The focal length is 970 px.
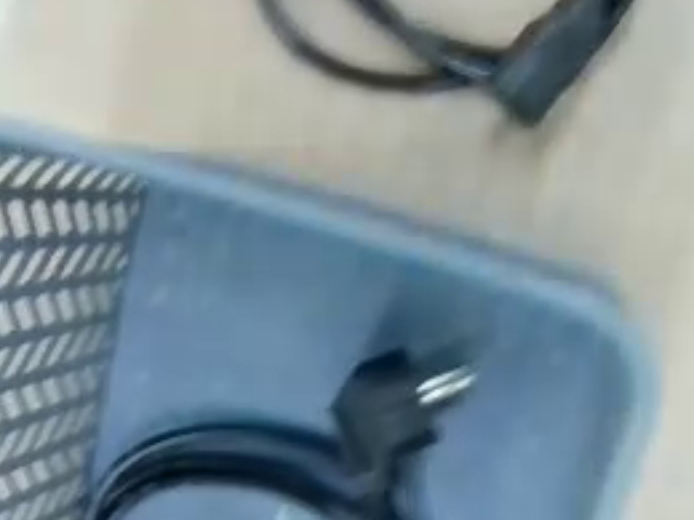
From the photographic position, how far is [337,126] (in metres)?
0.37

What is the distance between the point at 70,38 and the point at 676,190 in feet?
0.85

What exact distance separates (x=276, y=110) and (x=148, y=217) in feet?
0.23

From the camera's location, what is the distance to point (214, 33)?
0.38 meters

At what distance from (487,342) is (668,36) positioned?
0.13 m

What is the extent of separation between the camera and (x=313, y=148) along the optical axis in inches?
14.65

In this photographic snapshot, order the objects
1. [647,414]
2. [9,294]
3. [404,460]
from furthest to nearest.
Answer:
[404,460], [9,294], [647,414]

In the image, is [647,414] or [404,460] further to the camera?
[404,460]

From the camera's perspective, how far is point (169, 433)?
0.40 m

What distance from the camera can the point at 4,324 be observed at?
334mm

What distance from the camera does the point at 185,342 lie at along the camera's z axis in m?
0.39

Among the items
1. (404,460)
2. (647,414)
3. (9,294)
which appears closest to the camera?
(647,414)

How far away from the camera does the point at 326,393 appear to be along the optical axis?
1.235 feet

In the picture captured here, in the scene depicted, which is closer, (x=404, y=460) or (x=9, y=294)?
(x=9, y=294)

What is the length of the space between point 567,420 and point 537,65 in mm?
130

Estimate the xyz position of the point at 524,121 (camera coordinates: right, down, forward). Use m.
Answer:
(0.057, -0.046, 0.311)

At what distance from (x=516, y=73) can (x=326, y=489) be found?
17.6 centimetres

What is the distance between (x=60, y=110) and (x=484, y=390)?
21.8 centimetres

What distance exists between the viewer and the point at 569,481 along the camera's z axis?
1.137ft

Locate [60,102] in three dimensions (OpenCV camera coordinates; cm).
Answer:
(-12.6, -7.0, 40.9)

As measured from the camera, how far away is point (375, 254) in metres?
0.36

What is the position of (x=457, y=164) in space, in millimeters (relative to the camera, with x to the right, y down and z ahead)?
(40, -36, 354)
